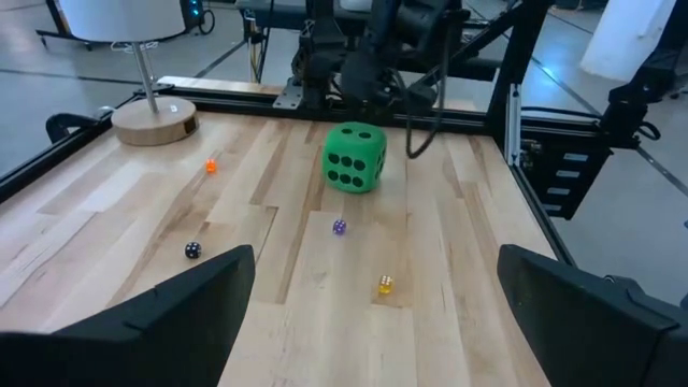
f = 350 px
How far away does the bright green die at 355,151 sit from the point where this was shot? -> That's 477 millimeters.
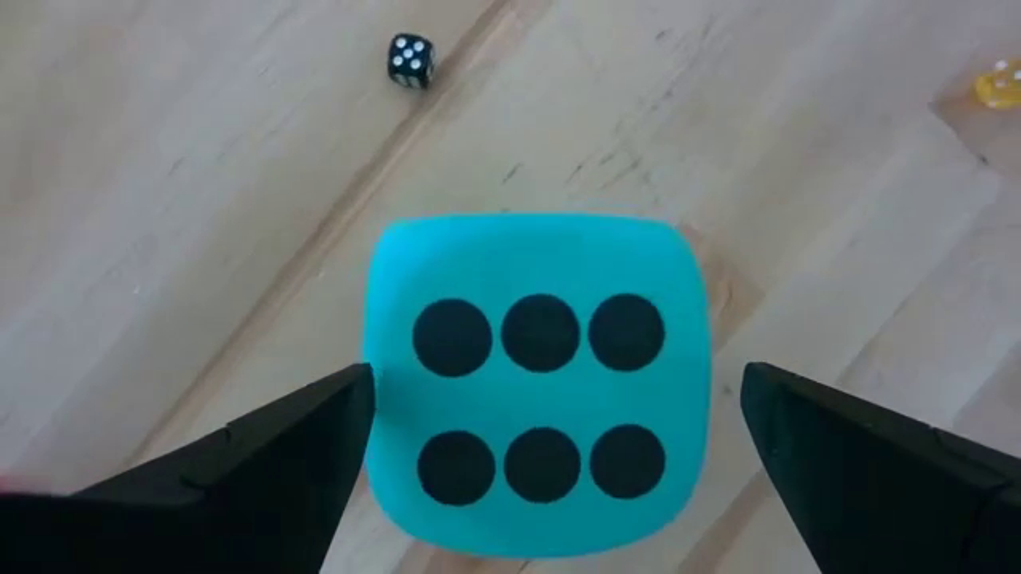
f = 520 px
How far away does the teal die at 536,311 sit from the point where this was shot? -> That's 110 millimeters.
